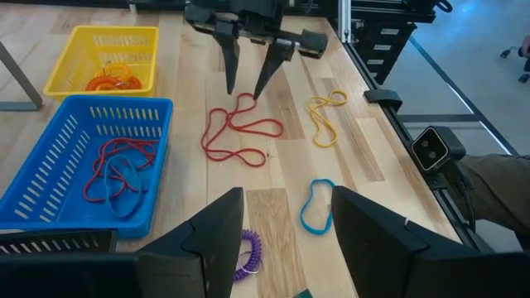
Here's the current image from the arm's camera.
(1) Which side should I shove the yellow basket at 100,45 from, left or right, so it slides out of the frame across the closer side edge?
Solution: right
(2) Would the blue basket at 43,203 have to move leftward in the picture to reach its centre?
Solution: no
